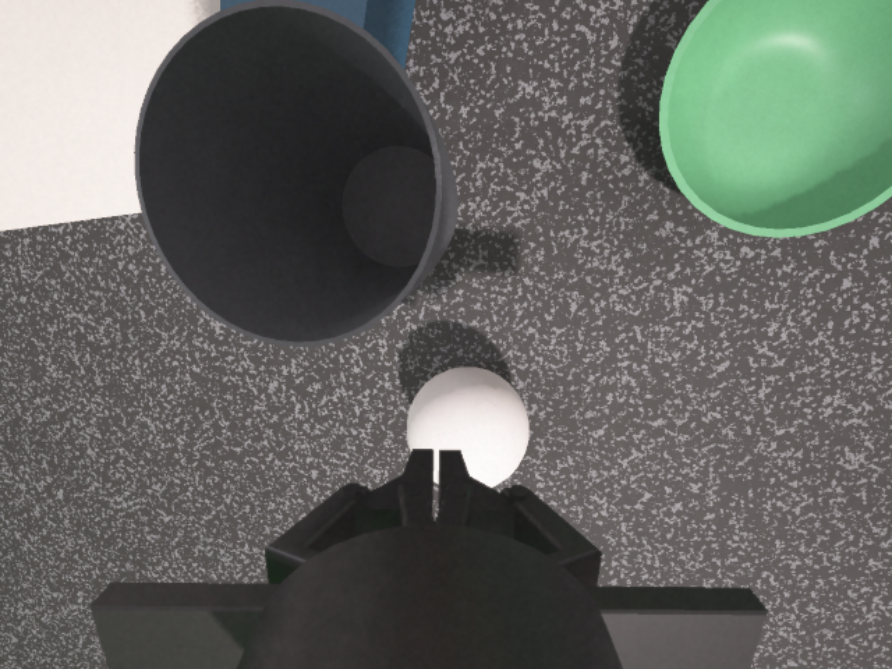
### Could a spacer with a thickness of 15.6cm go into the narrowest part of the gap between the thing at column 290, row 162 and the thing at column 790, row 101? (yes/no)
No

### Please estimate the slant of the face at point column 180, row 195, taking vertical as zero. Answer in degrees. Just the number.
2

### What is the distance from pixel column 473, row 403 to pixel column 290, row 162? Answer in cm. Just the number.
11.8

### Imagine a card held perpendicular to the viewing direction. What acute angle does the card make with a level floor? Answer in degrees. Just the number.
17

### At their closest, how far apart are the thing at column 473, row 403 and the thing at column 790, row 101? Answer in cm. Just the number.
10.2

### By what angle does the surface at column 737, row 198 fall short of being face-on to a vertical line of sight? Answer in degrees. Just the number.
46

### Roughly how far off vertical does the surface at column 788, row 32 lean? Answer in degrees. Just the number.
58

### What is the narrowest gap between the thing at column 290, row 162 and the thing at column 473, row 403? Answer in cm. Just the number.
4.5

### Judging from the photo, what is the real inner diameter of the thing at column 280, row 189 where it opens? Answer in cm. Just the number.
7.6

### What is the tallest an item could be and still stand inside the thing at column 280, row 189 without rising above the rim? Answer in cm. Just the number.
10.7

